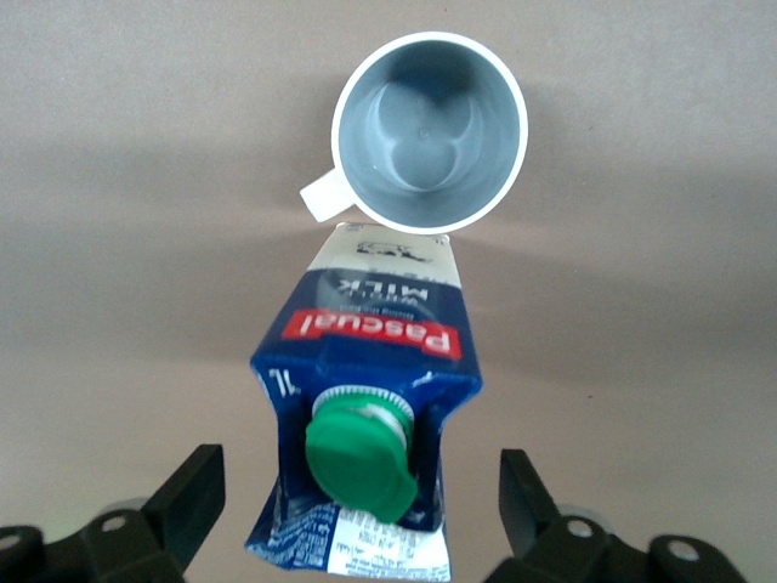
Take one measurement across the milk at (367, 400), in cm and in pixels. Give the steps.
Real span ≈ 5.8 cm
Edge pixels: (265, 393), (458, 407)
Span in pixels = sqrt((458 - 265)^2 + (407 - 393)^2) = 194 px
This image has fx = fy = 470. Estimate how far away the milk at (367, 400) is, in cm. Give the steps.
Distance = focal length * real span / span in pixels = 470 * 5.8 / 194 = 14.1 cm
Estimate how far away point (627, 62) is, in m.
0.269
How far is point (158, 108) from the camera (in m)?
0.290
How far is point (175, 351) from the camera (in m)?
0.352
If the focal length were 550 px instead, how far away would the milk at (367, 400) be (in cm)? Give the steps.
Distance = focal length * real span / span in pixels = 550 * 5.8 / 194 = 16.4 cm
